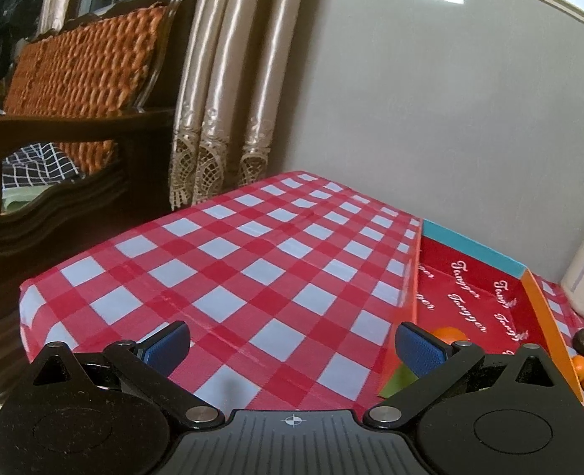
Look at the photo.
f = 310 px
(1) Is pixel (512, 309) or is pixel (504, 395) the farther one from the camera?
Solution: Pixel (512, 309).
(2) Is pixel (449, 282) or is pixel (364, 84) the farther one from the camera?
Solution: Pixel (364, 84).
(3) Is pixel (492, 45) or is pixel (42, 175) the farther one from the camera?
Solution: Pixel (42, 175).
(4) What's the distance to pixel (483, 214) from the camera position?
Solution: 19.8 inches.
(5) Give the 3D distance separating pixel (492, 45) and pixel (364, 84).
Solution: 10.6 inches.
